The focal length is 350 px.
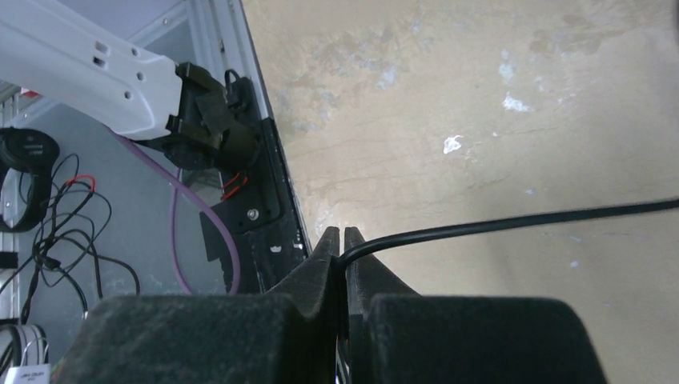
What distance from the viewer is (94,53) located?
0.23 m

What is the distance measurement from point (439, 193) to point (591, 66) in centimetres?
18.0

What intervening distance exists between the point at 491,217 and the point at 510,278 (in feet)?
0.19

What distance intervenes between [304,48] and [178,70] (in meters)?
0.19

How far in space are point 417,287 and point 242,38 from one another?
404mm

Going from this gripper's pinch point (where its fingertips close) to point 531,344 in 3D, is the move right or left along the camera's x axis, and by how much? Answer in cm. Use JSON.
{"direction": "right", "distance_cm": 1.9}

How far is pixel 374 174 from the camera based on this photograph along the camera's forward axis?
1.238 ft

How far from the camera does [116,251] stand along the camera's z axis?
489 mm

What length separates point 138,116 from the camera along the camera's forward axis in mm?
269

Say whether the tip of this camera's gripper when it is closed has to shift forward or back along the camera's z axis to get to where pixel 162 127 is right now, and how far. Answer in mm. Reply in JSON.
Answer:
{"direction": "forward", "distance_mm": 131}

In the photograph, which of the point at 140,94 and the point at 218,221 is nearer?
the point at 140,94

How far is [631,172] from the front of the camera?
29.1cm

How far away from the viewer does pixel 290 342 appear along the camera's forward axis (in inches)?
1.51

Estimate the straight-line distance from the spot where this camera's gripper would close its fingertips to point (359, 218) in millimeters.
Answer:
226

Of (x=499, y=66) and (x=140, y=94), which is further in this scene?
(x=499, y=66)

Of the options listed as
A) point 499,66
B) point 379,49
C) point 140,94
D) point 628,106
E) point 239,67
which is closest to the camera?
point 140,94

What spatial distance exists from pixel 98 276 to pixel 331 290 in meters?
0.55

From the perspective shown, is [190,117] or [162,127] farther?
[190,117]

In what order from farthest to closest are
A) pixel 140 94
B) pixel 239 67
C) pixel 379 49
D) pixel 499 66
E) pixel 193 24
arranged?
pixel 193 24 → pixel 239 67 → pixel 379 49 → pixel 499 66 → pixel 140 94

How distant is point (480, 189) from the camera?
0.33 metres

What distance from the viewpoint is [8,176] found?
0.60 metres

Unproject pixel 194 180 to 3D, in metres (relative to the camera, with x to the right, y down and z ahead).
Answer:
(-0.201, -0.023, 0.459)

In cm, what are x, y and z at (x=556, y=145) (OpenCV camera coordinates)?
(19.3, -4.8, 31.6)

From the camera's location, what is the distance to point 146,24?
1.820 feet

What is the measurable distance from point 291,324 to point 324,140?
38.0 cm

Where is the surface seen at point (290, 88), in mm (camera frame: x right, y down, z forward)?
(-71, -139, 440)

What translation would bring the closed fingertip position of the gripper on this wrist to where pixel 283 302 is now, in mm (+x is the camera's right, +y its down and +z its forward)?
(-5, -4, -114)
